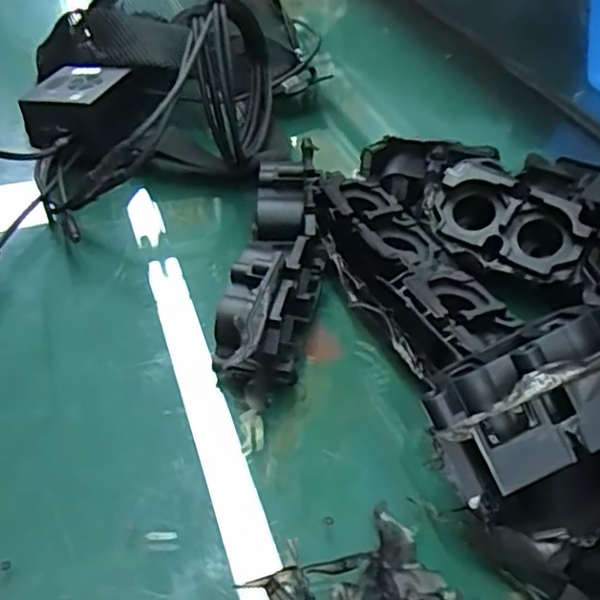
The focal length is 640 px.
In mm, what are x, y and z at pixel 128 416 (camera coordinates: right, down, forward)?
(-99, 67, 370)

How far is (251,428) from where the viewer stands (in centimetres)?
43.5

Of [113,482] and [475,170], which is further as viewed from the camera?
[475,170]

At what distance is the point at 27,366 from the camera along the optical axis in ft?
1.292

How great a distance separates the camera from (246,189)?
0.540 m

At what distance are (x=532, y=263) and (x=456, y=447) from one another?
0.185m

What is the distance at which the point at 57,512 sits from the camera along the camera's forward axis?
327 mm

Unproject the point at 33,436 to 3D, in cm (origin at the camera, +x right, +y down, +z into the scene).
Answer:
(-15.1, 7.7, 36.0)

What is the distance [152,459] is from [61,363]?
96 mm

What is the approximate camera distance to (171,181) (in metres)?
0.553

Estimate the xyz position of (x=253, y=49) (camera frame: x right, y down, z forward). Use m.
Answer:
(-0.041, -0.223, 0.563)

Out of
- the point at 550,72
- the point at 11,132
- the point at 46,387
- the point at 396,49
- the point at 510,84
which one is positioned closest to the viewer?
the point at 46,387

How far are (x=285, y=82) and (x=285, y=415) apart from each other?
0.366 metres

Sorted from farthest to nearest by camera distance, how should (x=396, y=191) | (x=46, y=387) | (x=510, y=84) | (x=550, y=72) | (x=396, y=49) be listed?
(x=396, y=49)
(x=510, y=84)
(x=550, y=72)
(x=396, y=191)
(x=46, y=387)

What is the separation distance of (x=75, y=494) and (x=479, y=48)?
0.692 meters

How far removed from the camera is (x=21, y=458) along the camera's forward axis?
35.1 cm

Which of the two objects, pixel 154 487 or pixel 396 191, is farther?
pixel 396 191

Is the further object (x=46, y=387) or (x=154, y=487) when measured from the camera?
(x=46, y=387)

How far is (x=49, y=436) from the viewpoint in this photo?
361mm

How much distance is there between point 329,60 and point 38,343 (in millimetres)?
1089

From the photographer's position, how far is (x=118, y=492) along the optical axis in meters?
0.336

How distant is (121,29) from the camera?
55.6cm

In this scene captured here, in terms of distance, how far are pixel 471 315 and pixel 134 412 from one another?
200mm
